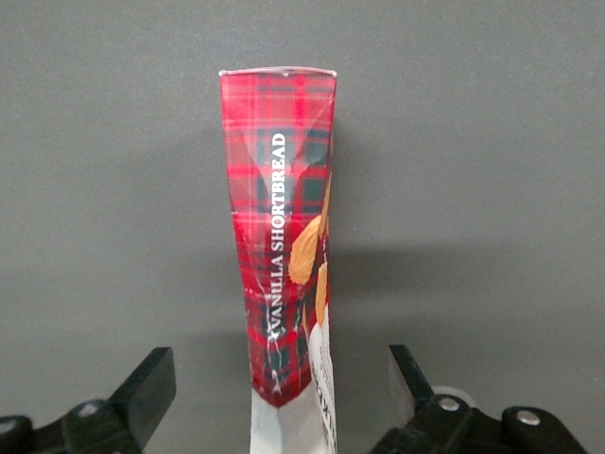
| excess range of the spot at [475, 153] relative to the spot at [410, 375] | 11.3cm |
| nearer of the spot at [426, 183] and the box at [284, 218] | the box at [284, 218] |
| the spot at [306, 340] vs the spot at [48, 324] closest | the spot at [306, 340] |
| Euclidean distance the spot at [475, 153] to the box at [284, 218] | 16.1cm |
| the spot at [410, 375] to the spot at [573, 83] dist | 21.8cm |
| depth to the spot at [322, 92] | 12.8cm |
